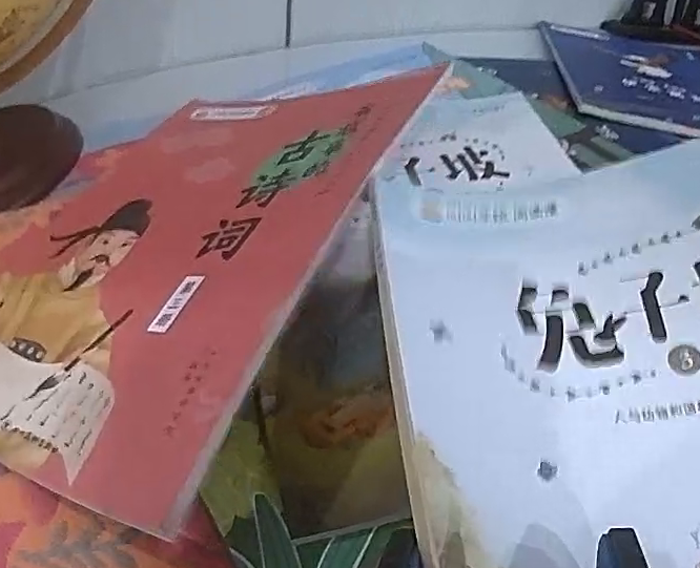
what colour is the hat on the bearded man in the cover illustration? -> Black
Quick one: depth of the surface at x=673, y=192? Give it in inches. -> About 7.4 inches
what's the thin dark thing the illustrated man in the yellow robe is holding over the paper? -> It's a writing brush.
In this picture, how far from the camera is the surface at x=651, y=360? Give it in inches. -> About 6.3 inches
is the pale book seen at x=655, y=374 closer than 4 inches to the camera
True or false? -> False
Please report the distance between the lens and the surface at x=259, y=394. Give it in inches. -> About 8.6 inches
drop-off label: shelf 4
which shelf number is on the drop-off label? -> Shelf 4
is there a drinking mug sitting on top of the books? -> No, no mug there
